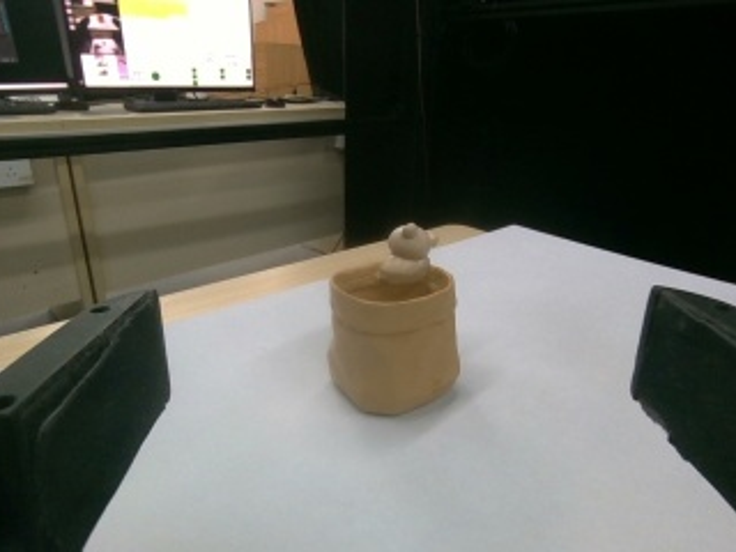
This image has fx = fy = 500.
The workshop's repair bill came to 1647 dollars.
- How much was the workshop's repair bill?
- 1647 dollars
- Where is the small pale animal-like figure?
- On the rim of the pot
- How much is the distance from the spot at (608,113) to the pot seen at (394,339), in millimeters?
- Around 1035 mm
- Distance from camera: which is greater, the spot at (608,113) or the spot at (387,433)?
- The spot at (608,113)
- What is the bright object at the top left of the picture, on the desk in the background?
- It is a computer monitor that is switched on.
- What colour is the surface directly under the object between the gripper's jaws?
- White
